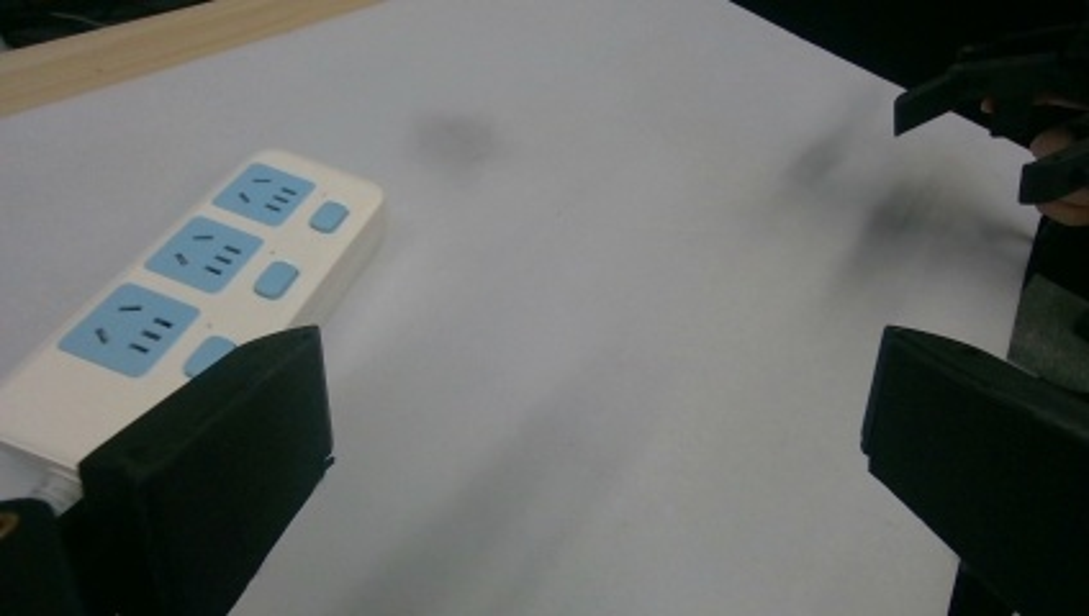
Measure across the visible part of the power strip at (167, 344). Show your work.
True span: about 16.5 cm
Edge pixels: (39, 458), (356, 177)
Apparent span = sqrt((356 - 39)^2 + (458 - 177)^2) = 424 px
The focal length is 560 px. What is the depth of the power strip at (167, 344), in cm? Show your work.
Depth = focal length * true span / apparent span = 560 * 16.5 / 424 = 21.8 cm
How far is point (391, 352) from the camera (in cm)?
26.0
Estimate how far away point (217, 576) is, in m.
0.063
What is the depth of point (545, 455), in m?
0.245
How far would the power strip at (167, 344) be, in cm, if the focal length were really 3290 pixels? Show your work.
Depth = focal length * true span / apparent span = 3290 * 16.5 / 424 = 128.0 cm
